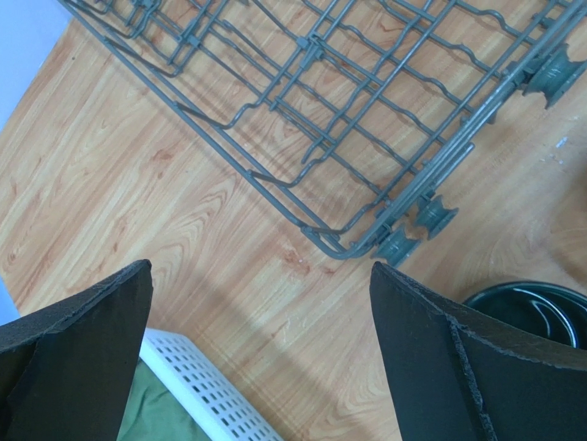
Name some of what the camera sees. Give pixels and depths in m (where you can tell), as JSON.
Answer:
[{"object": "dark teal mug", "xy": [546, 308], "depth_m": 0.251}, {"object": "dish rack", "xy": [399, 246], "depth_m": 0.231}, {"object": "white slatted basket", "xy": [202, 391]}]

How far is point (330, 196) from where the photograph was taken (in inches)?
13.31

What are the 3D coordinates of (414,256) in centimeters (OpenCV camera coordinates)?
(9.2, 2.8, 31.1)

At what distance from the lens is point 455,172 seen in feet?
0.999

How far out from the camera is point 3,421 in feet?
0.199

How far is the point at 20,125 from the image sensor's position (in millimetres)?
497

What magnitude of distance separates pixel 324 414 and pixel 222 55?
13.42 inches

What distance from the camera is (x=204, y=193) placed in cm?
38.4

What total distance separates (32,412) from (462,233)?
11.38 inches

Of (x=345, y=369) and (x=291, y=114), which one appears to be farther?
(x=291, y=114)

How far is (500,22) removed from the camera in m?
0.297

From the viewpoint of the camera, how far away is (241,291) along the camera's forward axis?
363mm

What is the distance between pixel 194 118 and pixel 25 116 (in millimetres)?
274

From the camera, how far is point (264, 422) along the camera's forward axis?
1.093 feet

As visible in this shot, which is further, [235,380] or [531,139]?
[235,380]

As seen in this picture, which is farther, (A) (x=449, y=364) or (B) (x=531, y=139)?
(B) (x=531, y=139)

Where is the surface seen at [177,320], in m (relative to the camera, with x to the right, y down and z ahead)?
(-0.116, 0.099, 0.386)

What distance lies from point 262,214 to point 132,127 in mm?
188
